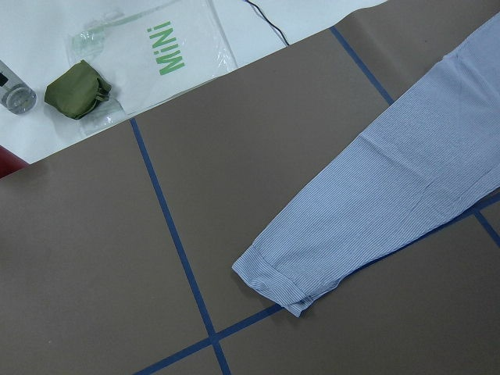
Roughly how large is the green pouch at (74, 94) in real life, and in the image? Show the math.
Real span ≈ 11.1 cm
Endpoints: (57, 108), (99, 75)
Span in the image = √((99 - 57)² + (108 - 75)²) = 53 px
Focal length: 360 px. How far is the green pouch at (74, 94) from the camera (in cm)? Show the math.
Depth = focal length · real span / span in the image = 360 · 11.1 / 53 = 75.4 cm
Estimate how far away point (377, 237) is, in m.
0.508
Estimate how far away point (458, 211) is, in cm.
50.7
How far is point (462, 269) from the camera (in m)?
0.478
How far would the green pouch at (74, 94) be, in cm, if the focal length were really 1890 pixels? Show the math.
Depth = focal length · real span / span in the image = 1890 · 11.1 / 53 = 395.8 cm
